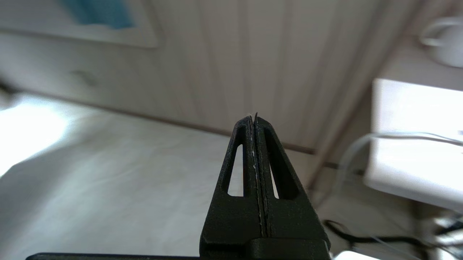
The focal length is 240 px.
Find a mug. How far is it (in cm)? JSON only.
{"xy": [446, 51], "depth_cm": 51.9}
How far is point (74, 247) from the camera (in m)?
1.171
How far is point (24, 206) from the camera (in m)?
1.329
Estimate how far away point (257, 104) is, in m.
1.100
